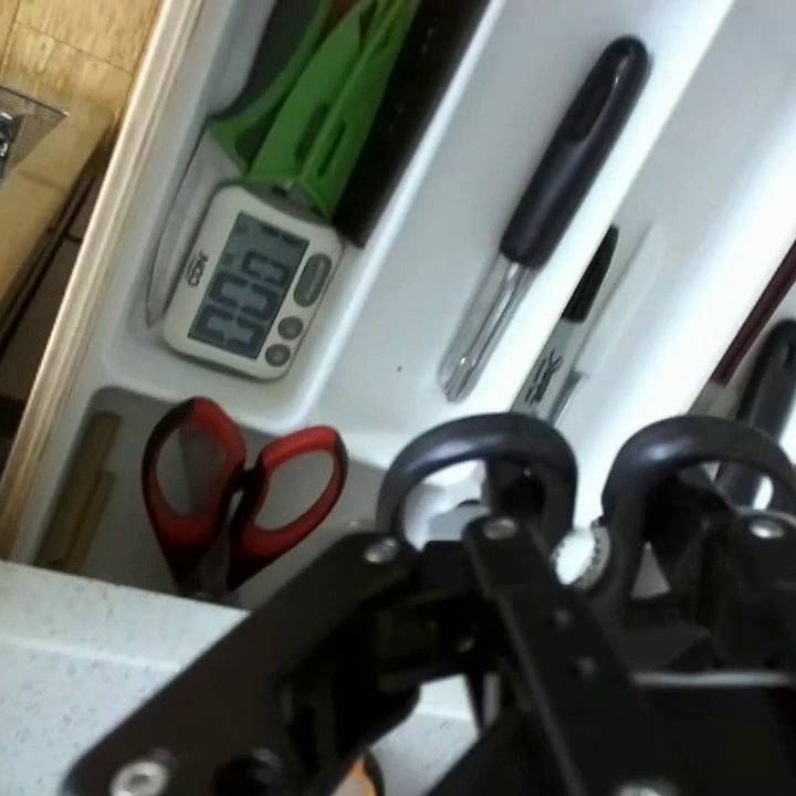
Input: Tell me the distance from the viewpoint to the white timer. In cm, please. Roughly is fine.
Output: About 36 centimeters from the camera.
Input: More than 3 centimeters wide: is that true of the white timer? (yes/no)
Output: Yes.
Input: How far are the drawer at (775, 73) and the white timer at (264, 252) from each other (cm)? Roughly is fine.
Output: They're about 27 centimeters apart.
